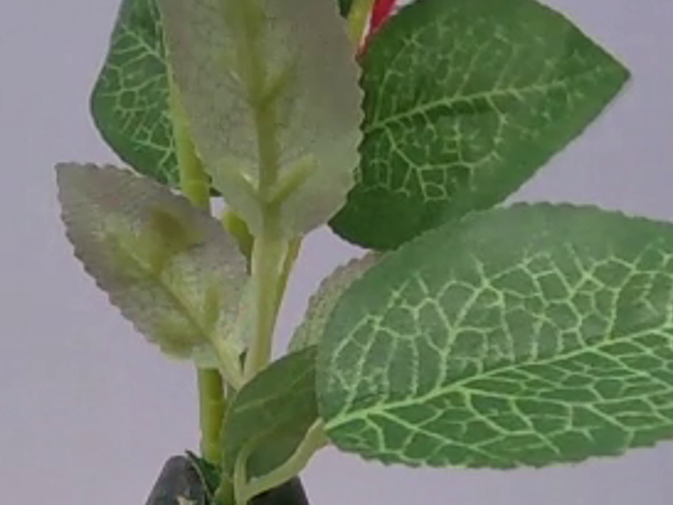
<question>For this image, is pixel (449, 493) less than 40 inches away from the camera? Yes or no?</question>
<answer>Yes</answer>
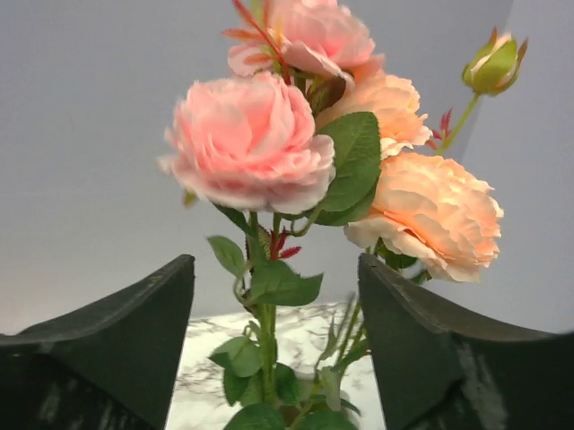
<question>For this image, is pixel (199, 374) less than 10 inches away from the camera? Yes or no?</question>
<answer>No</answer>
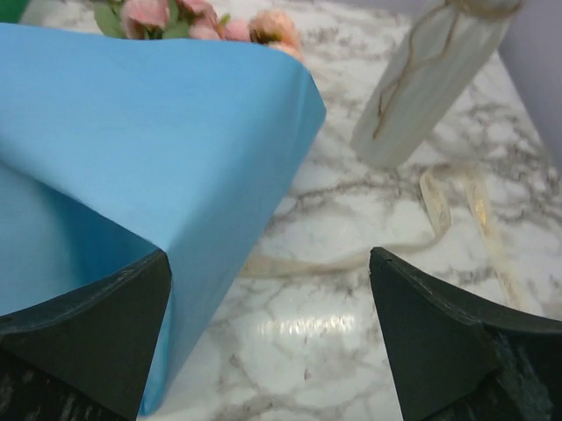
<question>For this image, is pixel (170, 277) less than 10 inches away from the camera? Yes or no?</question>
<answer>Yes</answer>
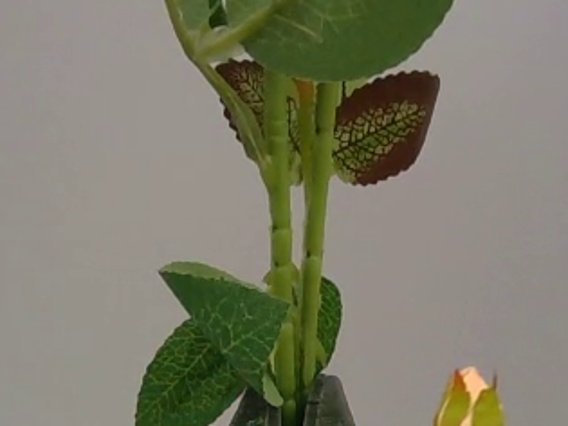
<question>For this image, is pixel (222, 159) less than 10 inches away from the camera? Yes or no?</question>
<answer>No</answer>
